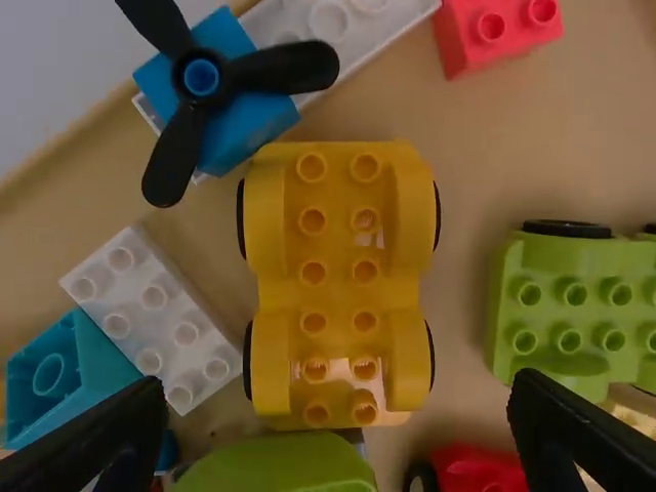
**Question:** To crop the black propeller out of the photo while keeping the white brick located at (153, 317), which edge should you trim from: top or bottom?
**Answer:** Top

**Question:** Scanning the photo bottom row first and moving up, which gets encountered later, the white brick located at (153, 317) or the black propeller?
**Answer:** The black propeller

